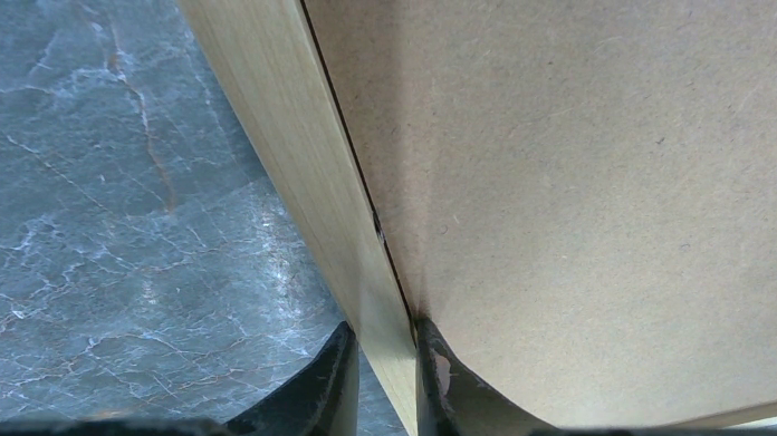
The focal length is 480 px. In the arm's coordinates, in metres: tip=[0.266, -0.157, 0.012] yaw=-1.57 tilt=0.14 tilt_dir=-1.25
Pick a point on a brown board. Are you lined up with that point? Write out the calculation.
Brown board: at (606, 142)
Where the gripper would land: (385, 319)
Offset right in the picture ≈ 0.052 m
Offset up in the picture ≈ 0.062 m
Picture right, in the arm's axes = (cos(yaw), sin(yaw)) = (cos(-1.57), sin(-1.57)) = (0.001, -1.000)
Picture up, in the arm's axes = (-sin(yaw), cos(yaw)) = (1.000, 0.001)
Move = offset right · picture right + offset up · picture up = 0.052 · (0.001, -1.000) + 0.062 · (1.000, 0.001) = (0.062, -0.052) m
New position = tip + move = (0.266, -0.157) + (0.062, -0.052) = (0.328, -0.209) m
Distance to move = √(0.062² + (-0.052)²) = 0.081 m
Lined up (within 0.02 m)? 0.081 ≥ 0.02, so no
